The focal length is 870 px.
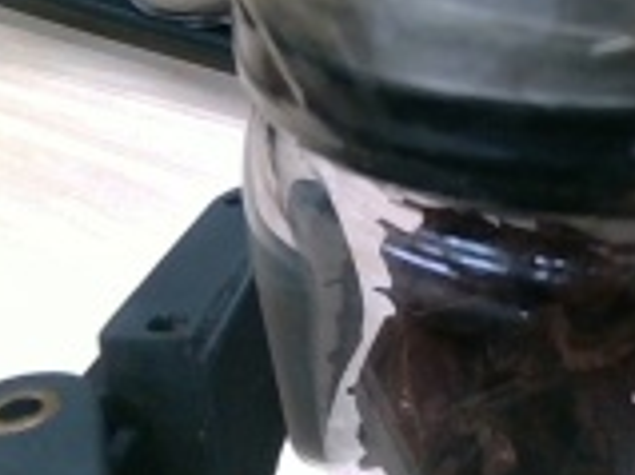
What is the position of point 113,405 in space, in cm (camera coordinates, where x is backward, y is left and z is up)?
(-8.3, 1.7, -1.5)

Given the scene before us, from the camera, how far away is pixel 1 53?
33.9 centimetres

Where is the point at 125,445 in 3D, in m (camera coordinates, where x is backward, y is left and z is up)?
(-0.081, 0.016, -0.018)

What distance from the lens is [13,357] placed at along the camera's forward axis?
218 mm

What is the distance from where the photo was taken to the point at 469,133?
5.7 centimetres

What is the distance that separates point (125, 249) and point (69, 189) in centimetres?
3.5

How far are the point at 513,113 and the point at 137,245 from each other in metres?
0.201

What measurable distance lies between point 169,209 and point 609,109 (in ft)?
0.701

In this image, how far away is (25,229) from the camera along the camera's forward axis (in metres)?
0.255

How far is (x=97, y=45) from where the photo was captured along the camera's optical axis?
341 millimetres

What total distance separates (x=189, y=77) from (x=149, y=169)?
5.7 cm

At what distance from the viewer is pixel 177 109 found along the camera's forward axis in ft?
0.993

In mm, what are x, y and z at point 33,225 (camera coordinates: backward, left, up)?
(-256, 75, 4)

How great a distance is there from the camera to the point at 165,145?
0.936 feet

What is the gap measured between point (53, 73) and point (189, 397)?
0.267 m

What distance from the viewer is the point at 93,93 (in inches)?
12.29

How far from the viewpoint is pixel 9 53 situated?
0.338 meters
